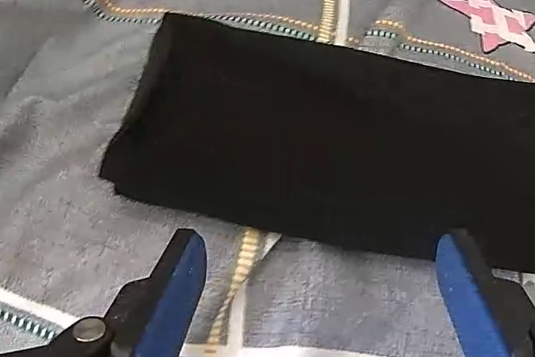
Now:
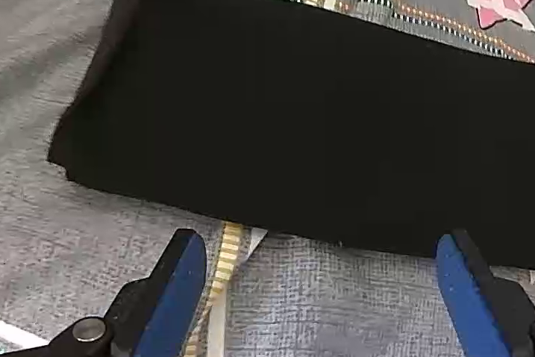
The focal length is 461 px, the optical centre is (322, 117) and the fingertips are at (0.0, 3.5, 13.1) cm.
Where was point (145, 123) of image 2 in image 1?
[180, 146]
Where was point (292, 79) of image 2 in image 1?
[304, 108]
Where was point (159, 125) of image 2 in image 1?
[191, 148]
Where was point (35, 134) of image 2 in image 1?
[88, 155]
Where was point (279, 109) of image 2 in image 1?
[293, 133]
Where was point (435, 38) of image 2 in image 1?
[438, 65]
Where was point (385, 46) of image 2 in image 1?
[392, 75]
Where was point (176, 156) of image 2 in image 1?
[206, 174]
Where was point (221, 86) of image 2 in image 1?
[243, 115]
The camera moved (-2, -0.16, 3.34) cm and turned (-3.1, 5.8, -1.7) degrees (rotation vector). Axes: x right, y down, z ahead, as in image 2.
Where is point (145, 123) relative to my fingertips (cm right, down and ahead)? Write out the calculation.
Match in image 1: (180, 146)
Lens distortion: too large to triangulate
Depth by eye ≈ 16.5 cm
Right of the camera ≈ -6.7 cm
Down from the camera ≈ 0.2 cm
Offset = (right, down, depth) - fingertips = (-6.7, 0.2, 16.5) - (0.0, 3.5, 13.1) = (-6.7, -3.3, 3.4) cm
Between the fingers? no
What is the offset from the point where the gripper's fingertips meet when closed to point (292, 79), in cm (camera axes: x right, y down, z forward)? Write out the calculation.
Match in image 1: (304, 108)
Lens distortion: small
Corrected for the turn = (304, 108) rotated by (3.1, -5.8, 1.7) degrees = (257, 82)
Parallax in x = 257 - 292 = -35 px
Pixels from centre = 257 - 322 = -65 px
Depth = (focal length * move right - pixels from centre * move ahead) / parallax = (461 * (-2) - (-65) * 3.34) / (-35) = (-922 - (-217.1)) / (-35) = -704.9 / (-35) = 20.1 cm
Right of the camera = (x - centre x) * depth / focal length = (292 - 322) * 20.1 / 461 = -1.3 cm
Down from the camera = (y - centre y) * depth / focal length = (79 - 117) * 20.1 / 461 = -1.7 cm
Offset = (right, down, depth) - fingertips = (-1.3, -1.7, 20.1) - (0.0, 3.5, 13.1) = (-1.3, -5.2, 7.0) cm
Between the fingers? no
